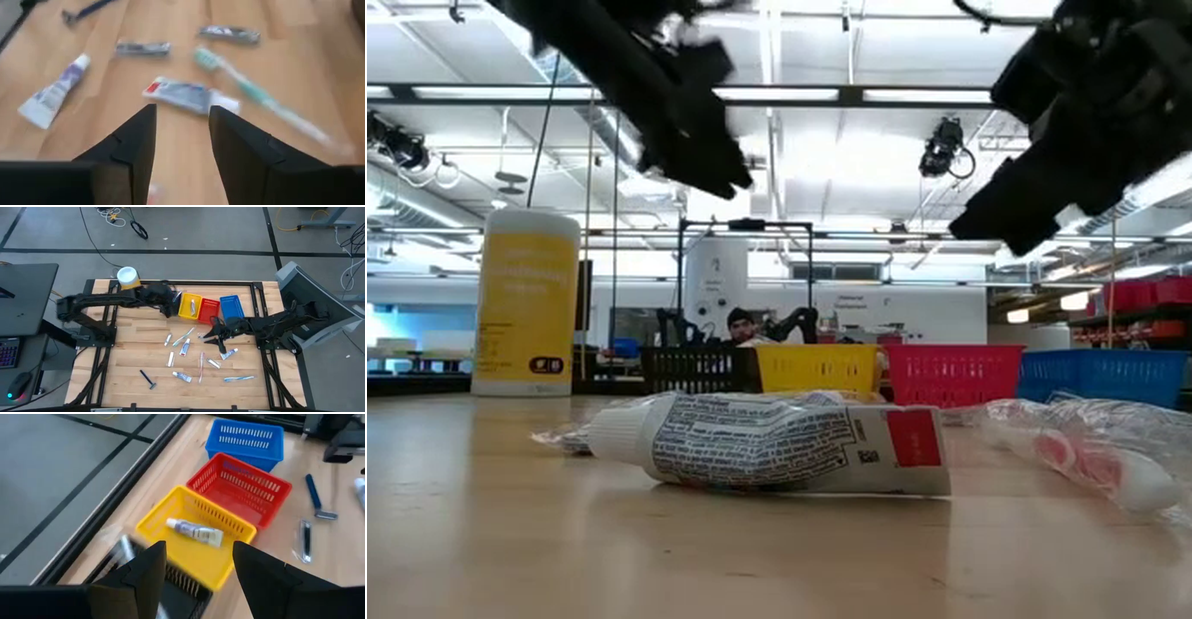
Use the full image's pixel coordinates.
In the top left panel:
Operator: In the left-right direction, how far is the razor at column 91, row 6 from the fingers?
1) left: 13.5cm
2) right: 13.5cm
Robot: 1
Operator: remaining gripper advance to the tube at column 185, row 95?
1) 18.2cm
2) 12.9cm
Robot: 2
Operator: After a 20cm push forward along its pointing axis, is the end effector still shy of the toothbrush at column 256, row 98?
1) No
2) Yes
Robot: 1
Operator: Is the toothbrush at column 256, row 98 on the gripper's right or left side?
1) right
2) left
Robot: 1
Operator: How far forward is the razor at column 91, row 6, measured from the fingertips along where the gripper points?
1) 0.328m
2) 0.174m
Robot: 1
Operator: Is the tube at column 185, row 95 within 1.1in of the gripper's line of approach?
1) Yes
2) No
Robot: 2
